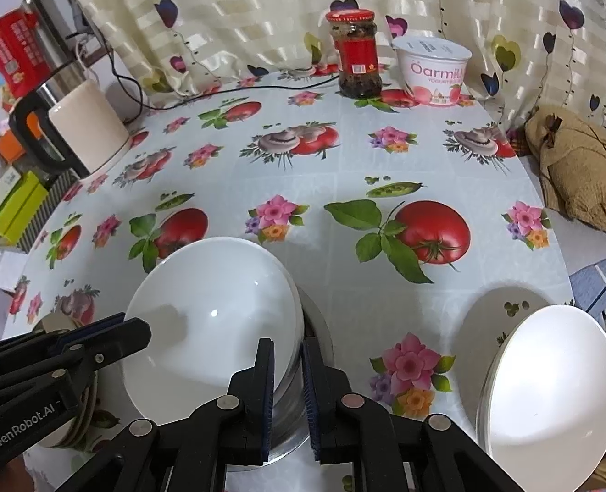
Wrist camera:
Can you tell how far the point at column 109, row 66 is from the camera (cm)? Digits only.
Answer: 45.0
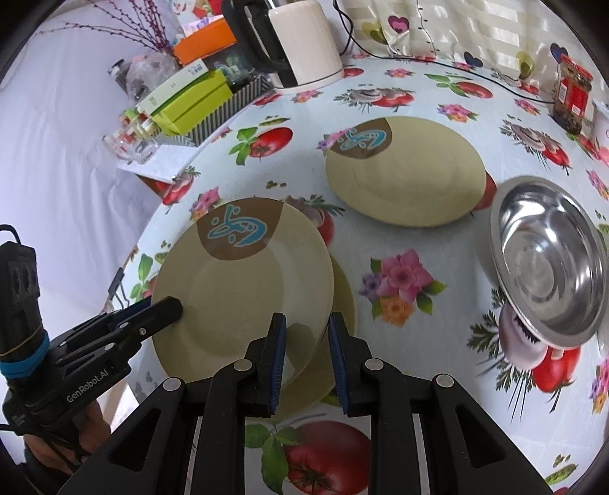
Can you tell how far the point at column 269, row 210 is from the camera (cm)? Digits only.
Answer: 16.7
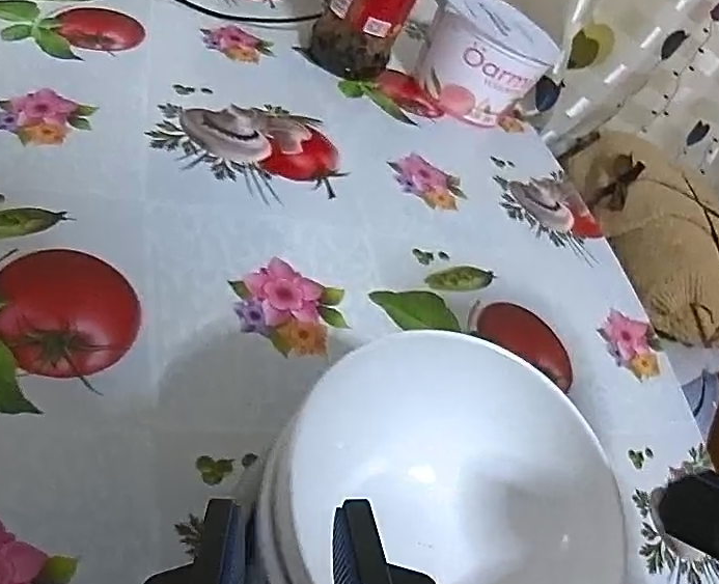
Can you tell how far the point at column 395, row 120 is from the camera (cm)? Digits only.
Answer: 46.1
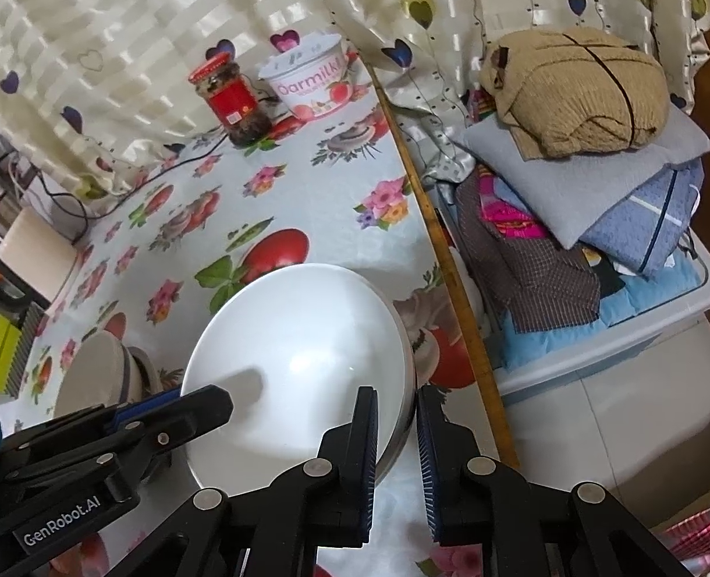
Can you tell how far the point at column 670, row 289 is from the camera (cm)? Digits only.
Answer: 40.3
